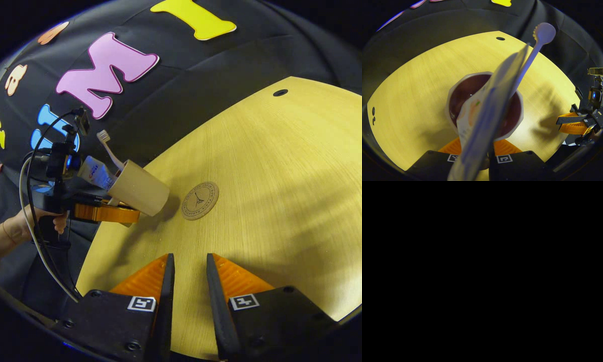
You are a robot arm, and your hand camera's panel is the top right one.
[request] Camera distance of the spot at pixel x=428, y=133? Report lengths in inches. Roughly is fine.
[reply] 7 inches.
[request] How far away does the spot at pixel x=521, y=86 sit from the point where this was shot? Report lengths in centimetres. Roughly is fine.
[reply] Somewhere near 27 centimetres.
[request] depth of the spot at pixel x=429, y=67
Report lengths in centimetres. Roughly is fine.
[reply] Around 28 centimetres.
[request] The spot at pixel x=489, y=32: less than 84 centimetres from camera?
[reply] yes
